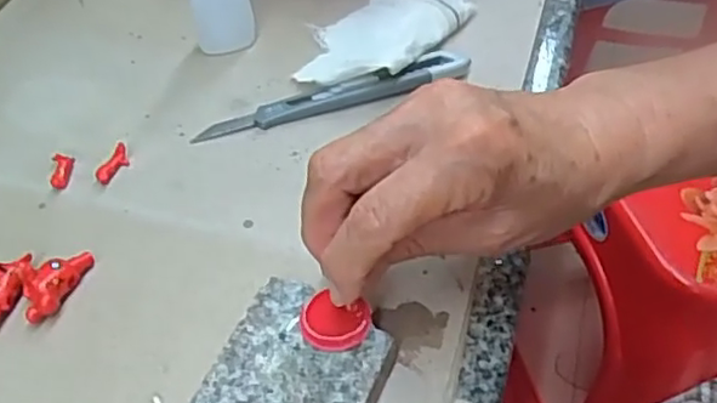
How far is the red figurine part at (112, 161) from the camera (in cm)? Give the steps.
Edge pixels: (126, 146), (97, 183)
True size parallel to the image plane ≈ 2.4 cm
Size in pixels = √((126 − 97)² + (183 − 146)²) = 47 px
Focal length ≈ 740 px
Depth = focal length × true size ÷ size in pixels = 740 × 2.4 ÷ 47 = 37.8 cm
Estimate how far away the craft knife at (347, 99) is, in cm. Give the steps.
Edge pixels: (194, 138), (469, 59)
True size parallel to the image plane ≈ 15.4 cm
Size in pixels = √((469 − 194)² + (138 − 59)²) = 286 px
Depth = focal length × true size ÷ size in pixels = 740 × 15.4 ÷ 286 = 39.8 cm
